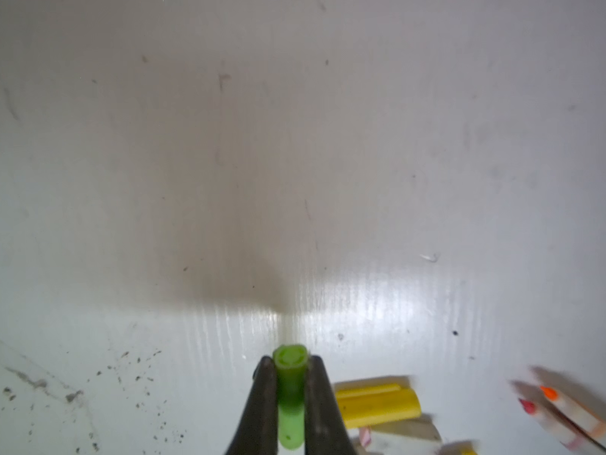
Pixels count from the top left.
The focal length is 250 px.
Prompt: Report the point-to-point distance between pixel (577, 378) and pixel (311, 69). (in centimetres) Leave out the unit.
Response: 18.3

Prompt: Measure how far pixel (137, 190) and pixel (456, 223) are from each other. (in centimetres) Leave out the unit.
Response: 13.1

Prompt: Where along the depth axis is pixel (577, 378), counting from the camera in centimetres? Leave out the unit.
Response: 13.0

